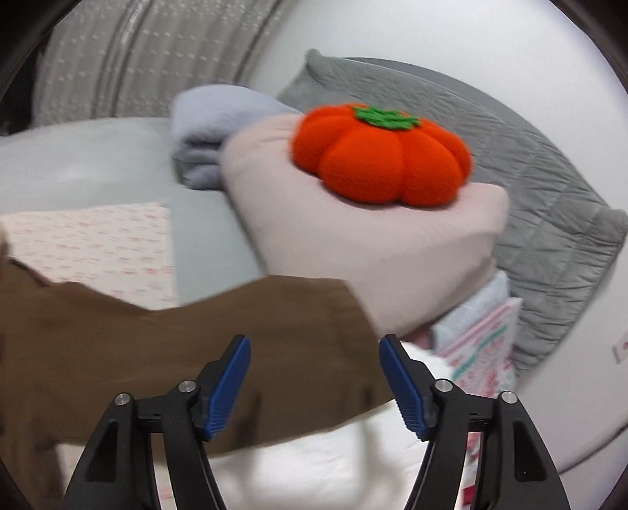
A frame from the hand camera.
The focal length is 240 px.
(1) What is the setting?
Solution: It looks like a bed with cushions and folded fabrics on it.
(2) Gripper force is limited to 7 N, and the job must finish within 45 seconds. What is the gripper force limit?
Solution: 7 N
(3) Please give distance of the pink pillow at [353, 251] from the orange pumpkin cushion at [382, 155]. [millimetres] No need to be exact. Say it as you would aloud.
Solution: one hundred sixty-five millimetres
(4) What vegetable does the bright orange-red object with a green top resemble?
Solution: Pumpkin
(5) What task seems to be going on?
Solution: Tidying soft items
